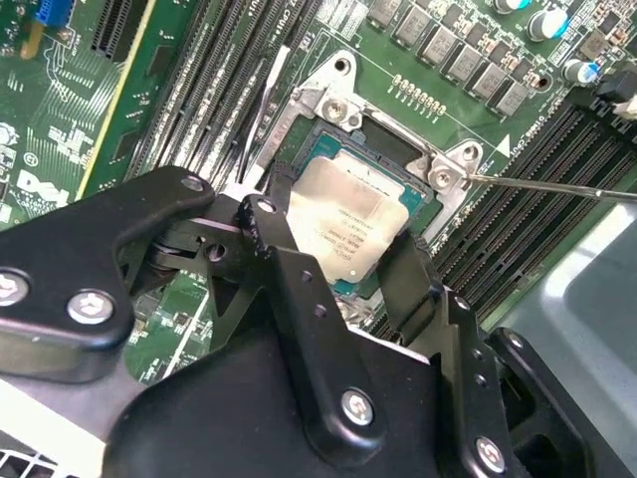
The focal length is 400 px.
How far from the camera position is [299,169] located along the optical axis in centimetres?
14.5

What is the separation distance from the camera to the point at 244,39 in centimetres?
12.9

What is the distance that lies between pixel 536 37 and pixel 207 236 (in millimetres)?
123

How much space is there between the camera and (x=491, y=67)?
0.128 meters

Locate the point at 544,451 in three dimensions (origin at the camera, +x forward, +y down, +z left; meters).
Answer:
(0.091, 0.050, -0.053)

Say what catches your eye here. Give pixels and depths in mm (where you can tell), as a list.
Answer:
- thin lever rod [546, 185]
- socket [390, 136]: 143 mm
- green motherboard [59, 111]: 141 mm
- cpu [347, 224]: 148 mm

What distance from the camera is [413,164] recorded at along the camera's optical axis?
14.6cm

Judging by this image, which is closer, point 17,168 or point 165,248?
point 165,248

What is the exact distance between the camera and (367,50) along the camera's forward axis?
5.19 inches

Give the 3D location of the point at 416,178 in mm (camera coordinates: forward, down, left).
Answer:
(148, -22, -37)

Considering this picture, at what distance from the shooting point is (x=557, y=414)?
0.093m

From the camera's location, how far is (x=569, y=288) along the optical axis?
16.1 centimetres

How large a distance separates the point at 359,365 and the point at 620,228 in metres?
0.143

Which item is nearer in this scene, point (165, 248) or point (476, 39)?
point (165, 248)

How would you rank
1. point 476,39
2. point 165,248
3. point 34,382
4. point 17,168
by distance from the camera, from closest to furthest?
point 34,382 < point 165,248 < point 476,39 < point 17,168

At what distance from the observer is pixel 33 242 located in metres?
0.065

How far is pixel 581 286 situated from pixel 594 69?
3.24 inches

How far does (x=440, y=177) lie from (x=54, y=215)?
12.1 centimetres
